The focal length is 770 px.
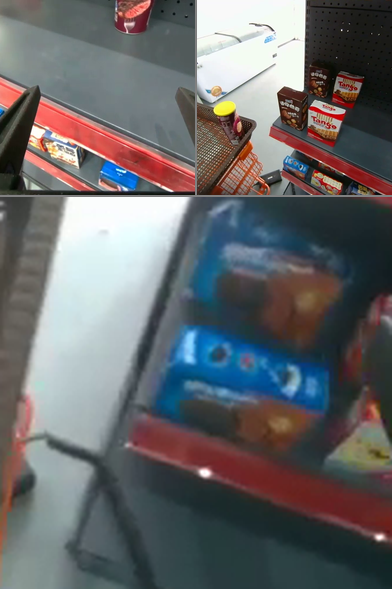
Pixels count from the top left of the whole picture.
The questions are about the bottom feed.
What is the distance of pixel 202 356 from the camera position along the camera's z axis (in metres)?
0.697

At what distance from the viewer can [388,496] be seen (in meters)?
0.820

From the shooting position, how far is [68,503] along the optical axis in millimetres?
1227

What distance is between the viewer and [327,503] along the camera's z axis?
2.646 feet

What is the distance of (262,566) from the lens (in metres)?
1.191
